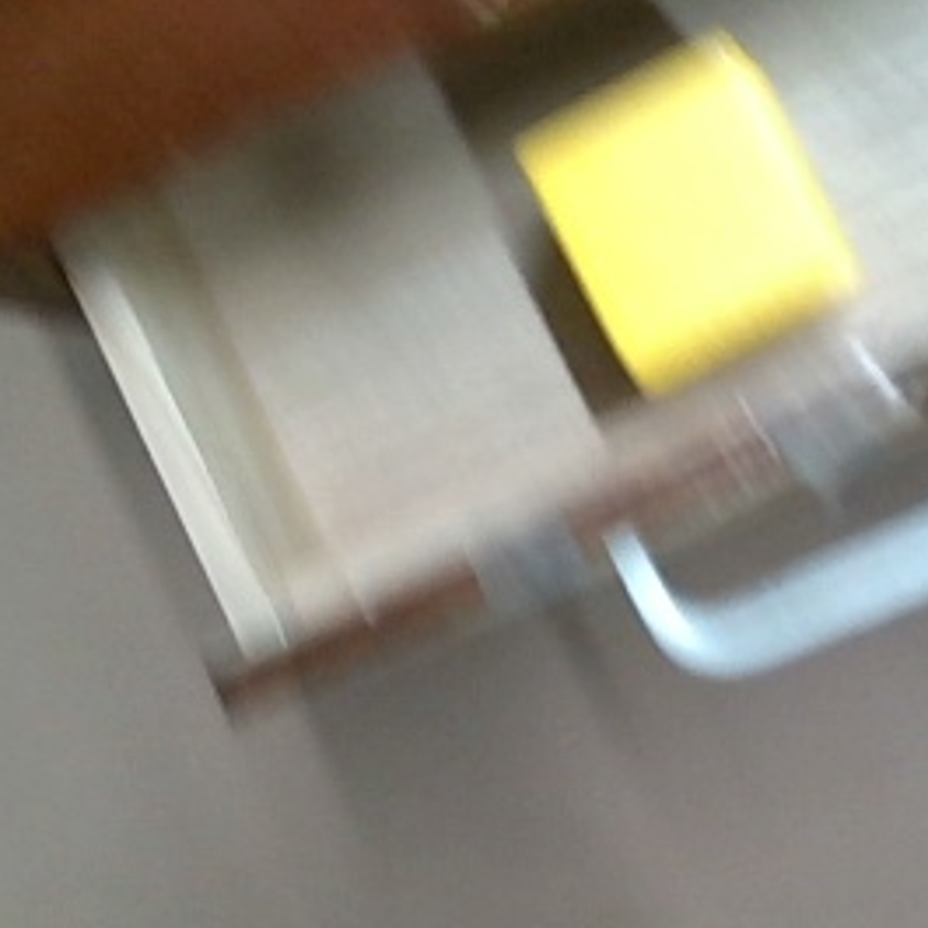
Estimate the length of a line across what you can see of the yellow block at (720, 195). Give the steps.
Real size: about 5.3 cm
Opposite edges: (574, 271), (804, 152)
Apparent size = sqrt((804 - 574)^2 + (271 - 152)^2) = 259 px
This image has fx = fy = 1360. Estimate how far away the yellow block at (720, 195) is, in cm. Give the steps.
Distance from the camera = focal length * real size / apparent size = 1360 * 5.3 / 259 = 27.8 cm
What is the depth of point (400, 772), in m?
0.46
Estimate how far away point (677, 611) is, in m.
0.29
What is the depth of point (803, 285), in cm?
27.7
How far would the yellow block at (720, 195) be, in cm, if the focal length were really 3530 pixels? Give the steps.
Distance from the camera = focal length * real size / apparent size = 3530 * 5.3 / 259 = 72.2 cm
